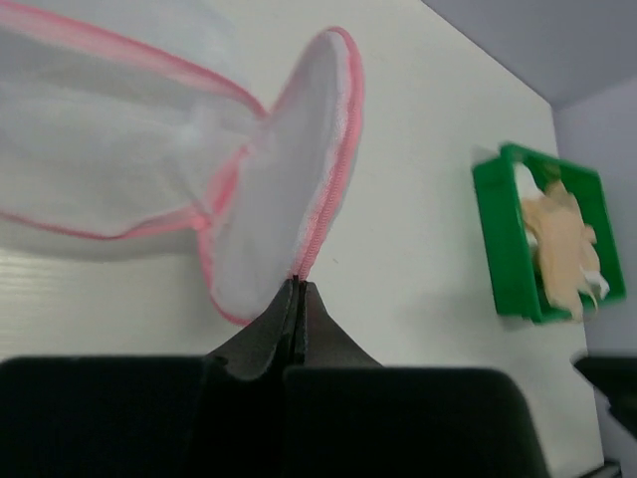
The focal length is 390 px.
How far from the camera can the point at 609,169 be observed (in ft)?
2.525

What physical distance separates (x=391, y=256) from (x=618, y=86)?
0.704m

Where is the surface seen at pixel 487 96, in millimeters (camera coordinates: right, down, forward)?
(287, -246, 653)

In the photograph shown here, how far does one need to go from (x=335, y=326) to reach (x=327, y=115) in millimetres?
91

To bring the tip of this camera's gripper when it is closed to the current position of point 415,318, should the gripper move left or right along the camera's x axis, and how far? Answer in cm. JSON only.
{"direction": "right", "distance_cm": 11.7}

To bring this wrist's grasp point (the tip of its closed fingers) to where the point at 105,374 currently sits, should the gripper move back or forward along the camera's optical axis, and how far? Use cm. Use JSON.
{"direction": "back", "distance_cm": 11.6}

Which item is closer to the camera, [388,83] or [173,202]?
[173,202]

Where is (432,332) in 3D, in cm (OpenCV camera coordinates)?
(13.4, 10.5, 45.3)

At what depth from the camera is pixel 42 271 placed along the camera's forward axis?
0.237 meters

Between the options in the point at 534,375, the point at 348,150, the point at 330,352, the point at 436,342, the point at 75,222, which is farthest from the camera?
the point at 534,375

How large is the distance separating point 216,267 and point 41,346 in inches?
4.45

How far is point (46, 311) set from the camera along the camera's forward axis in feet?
0.772

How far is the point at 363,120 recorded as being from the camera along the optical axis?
1.467 ft

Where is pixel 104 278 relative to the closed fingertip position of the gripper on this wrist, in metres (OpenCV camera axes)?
(-0.136, 0.007, 0.108)

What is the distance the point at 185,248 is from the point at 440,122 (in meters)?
0.410

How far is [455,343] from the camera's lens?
0.476 m

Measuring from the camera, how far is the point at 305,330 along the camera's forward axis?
94 millimetres

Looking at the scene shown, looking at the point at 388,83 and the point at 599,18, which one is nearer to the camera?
the point at 388,83

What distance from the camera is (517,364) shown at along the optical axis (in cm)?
55.4

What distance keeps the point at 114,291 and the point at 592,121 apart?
941 millimetres

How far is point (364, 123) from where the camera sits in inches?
17.61

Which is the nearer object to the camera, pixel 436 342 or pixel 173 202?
pixel 173 202

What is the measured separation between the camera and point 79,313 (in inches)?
9.66

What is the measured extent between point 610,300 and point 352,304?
547 mm

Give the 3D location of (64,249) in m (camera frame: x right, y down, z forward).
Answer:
(-0.161, 0.005, 0.246)

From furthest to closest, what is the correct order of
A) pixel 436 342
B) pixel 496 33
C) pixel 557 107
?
pixel 557 107 > pixel 496 33 > pixel 436 342

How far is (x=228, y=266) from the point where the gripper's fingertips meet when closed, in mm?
108
